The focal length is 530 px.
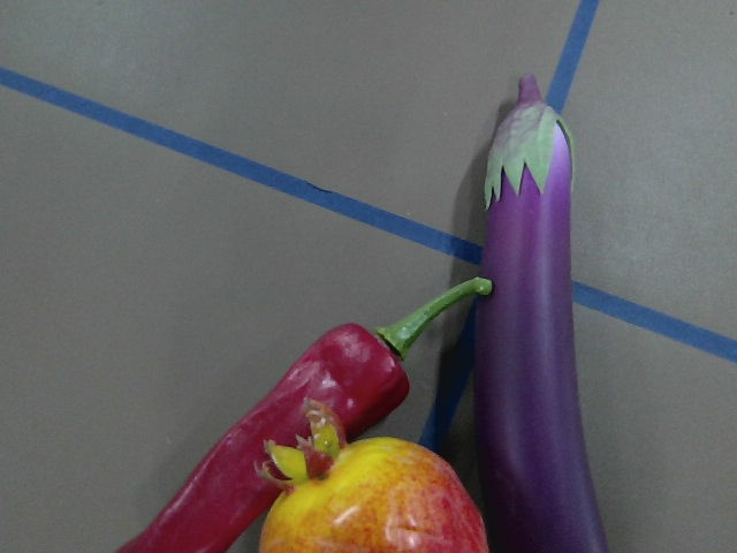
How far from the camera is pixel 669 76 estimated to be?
0.893 feet

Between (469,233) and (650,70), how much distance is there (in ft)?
0.429

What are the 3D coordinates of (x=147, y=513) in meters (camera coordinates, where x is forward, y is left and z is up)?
(0.226, 0.094, -0.102)

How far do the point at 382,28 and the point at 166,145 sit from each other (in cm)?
13.2

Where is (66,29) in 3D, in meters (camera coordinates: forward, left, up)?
(0.301, 0.172, 0.140)

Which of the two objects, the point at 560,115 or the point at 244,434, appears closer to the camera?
the point at 244,434

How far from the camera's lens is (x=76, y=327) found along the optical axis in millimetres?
251

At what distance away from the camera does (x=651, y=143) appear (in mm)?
262

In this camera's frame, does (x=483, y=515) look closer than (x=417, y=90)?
Yes

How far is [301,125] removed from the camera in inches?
10.83

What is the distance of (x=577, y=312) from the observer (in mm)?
241

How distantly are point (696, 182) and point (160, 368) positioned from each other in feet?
0.880

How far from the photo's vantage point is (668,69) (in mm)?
273

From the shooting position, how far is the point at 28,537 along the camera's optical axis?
0.226 m

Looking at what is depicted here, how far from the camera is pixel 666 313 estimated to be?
23.9 cm

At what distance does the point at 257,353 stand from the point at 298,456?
7.4 centimetres

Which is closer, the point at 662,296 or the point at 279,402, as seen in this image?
the point at 279,402

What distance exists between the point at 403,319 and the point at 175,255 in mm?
117

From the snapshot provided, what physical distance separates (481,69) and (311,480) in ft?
0.719

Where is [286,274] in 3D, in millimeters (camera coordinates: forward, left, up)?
(253, 39, 0)

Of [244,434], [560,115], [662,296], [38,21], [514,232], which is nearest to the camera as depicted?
[244,434]

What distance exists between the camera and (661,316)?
23.9 cm

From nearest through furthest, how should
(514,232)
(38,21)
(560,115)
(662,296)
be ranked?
(514,232)
(662,296)
(560,115)
(38,21)
